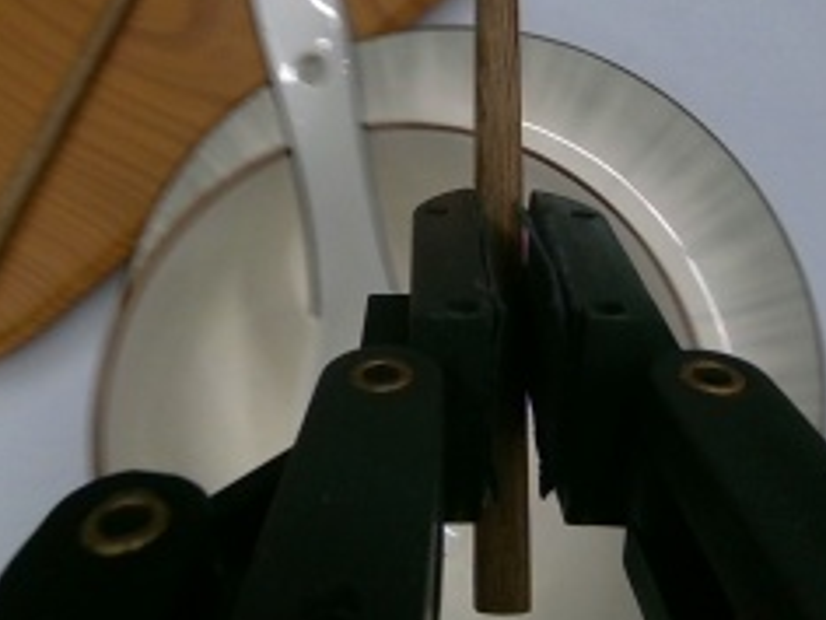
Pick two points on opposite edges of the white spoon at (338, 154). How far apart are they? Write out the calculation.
Real span ≈ 1.4 cm
Endpoints: (294, 163), (363, 150)
Span in the image = √((363 - 294)² + (163 - 150)²) = 70 px
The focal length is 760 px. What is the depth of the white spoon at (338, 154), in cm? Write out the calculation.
Distance from the camera = focal length · real span / span in the image = 760 · 1.4 / 70 = 15.2 cm
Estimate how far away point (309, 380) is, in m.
0.163
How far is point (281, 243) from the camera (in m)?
0.154
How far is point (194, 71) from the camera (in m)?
0.231
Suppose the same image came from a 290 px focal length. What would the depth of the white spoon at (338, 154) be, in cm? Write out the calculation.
Distance from the camera = focal length · real span / span in the image = 290 · 1.4 / 70 = 5.8 cm
